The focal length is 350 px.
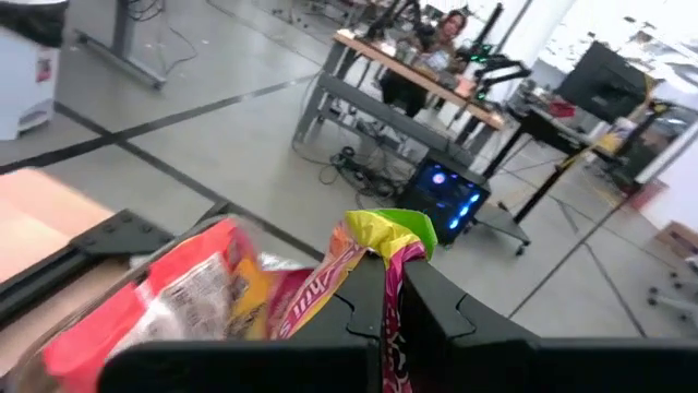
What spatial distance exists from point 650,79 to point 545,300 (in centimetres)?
149.8

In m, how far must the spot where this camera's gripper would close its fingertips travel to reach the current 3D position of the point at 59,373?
0.125

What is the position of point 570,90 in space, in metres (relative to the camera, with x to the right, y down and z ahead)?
(1.379, -0.693, 2.203)

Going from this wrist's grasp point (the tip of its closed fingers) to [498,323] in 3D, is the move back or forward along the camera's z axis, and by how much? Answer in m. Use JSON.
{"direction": "back", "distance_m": 0.048}

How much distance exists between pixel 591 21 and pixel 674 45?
3.016ft

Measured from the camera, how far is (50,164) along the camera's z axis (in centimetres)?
138.4

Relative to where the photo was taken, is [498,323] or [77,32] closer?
[498,323]

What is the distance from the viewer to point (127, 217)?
32.1 centimetres

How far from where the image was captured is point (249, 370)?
0.117 ft

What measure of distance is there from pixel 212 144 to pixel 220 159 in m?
0.147

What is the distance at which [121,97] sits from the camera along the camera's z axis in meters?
1.979

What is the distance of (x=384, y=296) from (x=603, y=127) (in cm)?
273.4

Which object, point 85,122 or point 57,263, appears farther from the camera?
point 85,122

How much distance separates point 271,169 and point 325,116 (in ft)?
2.317

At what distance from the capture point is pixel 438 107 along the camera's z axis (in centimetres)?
320.2

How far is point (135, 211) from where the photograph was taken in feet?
4.605

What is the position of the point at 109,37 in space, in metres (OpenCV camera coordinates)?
(-1.647, -1.105, 2.376)

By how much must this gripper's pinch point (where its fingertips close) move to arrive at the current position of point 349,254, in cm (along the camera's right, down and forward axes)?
(-1.1, -0.2, -0.1)

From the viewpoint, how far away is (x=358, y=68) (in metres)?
2.963

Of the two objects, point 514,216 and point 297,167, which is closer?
point 297,167

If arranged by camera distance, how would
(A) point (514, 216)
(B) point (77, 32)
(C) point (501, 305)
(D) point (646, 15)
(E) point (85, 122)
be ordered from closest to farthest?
(E) point (85, 122) → (C) point (501, 305) → (B) point (77, 32) → (A) point (514, 216) → (D) point (646, 15)

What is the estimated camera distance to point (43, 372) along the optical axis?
12.7 centimetres

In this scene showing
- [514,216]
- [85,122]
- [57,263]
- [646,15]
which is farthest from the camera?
[646,15]

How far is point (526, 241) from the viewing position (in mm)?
2638

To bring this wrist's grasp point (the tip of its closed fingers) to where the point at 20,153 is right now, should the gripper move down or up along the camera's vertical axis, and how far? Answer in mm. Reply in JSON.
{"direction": "up", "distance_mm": 201}

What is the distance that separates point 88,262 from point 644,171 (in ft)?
24.275

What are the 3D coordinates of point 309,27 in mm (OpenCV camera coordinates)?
(-602, -2436, 4975)
